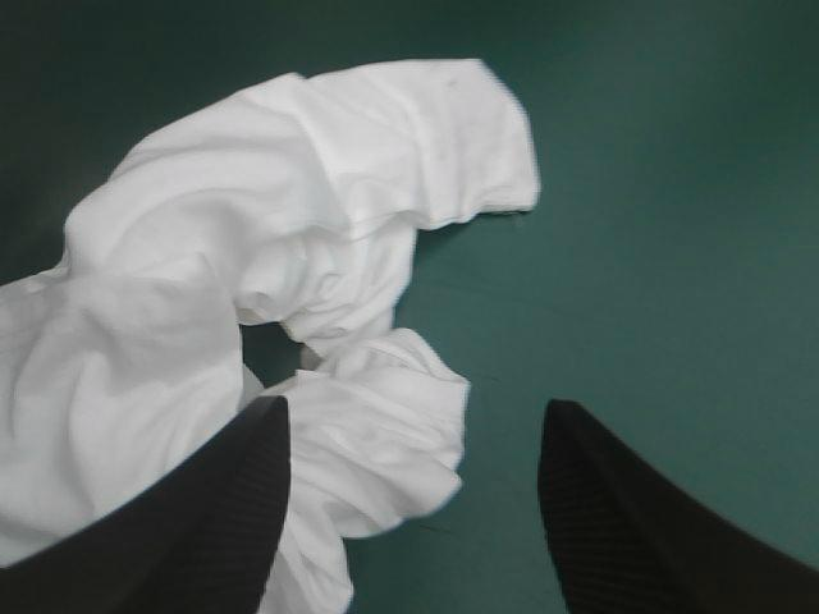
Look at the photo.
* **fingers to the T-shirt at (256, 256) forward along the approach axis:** 0.121 metres
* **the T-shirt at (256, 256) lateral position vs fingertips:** left by 0.058 metres
